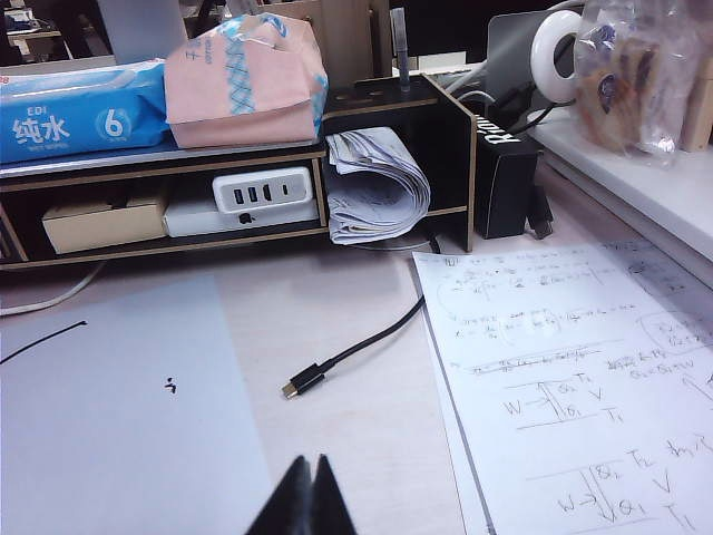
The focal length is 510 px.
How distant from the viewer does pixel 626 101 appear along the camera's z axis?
440 mm

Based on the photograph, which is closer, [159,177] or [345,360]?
[345,360]

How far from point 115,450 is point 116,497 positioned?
33 millimetres

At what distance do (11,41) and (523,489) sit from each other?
4.472 meters

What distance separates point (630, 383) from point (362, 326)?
0.176 meters

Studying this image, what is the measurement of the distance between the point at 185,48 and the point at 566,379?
354mm

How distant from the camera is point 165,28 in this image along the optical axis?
481 millimetres

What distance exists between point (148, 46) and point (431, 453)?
0.448 m

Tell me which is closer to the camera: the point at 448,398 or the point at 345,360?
the point at 448,398

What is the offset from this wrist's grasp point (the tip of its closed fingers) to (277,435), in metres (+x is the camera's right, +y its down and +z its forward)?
(-0.040, 0.060, 0.196)

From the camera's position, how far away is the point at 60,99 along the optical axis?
37.4 cm

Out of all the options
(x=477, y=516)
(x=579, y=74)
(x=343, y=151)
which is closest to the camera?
(x=477, y=516)

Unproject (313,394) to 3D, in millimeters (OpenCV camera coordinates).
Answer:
(-31, 80, 317)

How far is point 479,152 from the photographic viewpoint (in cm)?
46.2

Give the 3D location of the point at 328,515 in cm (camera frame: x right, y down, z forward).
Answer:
(-0.5, 3.8, 7.7)

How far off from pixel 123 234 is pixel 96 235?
20 mm

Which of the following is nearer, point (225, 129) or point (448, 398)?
point (448, 398)

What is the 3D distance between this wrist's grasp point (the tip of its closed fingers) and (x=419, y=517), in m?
0.171

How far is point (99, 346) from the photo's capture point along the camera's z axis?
0.379 meters

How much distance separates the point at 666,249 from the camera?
421 mm

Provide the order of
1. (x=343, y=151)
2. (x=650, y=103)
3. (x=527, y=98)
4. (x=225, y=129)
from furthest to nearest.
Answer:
(x=527, y=98) → (x=650, y=103) → (x=343, y=151) → (x=225, y=129)

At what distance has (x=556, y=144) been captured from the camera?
541 millimetres

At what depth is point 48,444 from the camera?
30.0 cm

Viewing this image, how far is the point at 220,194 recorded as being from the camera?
404 millimetres

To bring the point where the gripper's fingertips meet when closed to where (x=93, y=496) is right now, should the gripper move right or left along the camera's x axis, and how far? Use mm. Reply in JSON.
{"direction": "left", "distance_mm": 132}

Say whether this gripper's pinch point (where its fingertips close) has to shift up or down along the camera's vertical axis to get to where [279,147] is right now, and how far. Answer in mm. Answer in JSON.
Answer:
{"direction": "up", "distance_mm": 128}

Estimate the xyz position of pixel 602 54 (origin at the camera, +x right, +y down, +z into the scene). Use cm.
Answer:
(20.5, -18.1, 43.6)
